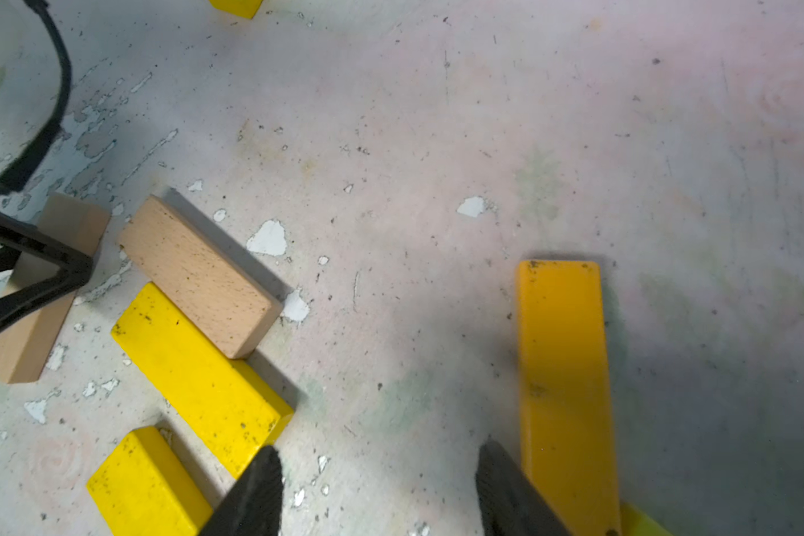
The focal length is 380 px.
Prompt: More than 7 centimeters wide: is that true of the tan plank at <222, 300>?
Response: Nope

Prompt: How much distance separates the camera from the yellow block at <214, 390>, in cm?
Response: 16.6 centimeters

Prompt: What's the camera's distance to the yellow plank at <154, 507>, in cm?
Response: 15.8 centimeters

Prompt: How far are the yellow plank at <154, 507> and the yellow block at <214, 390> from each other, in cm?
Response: 4.8 centimeters

